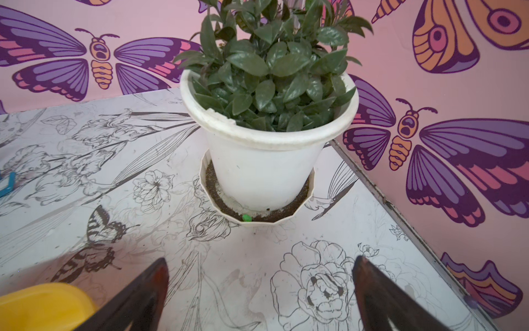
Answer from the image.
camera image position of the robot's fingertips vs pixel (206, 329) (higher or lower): higher
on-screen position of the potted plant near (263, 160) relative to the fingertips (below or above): above
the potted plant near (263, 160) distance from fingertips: 0.08 m
